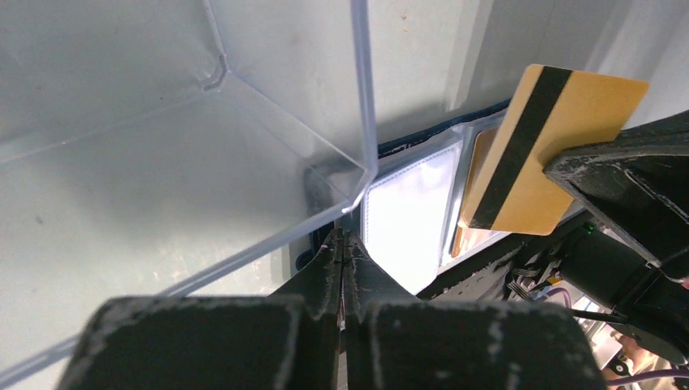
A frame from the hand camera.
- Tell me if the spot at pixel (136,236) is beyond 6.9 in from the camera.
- no
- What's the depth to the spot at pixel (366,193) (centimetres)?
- Approximately 13.3 cm.
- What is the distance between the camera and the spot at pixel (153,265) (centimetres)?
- Looks like 11.1 cm.
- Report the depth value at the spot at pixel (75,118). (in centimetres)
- Close to 8.0 cm.
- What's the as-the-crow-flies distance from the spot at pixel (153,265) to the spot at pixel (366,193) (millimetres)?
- roughly 76 mm
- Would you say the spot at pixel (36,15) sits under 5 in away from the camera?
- yes
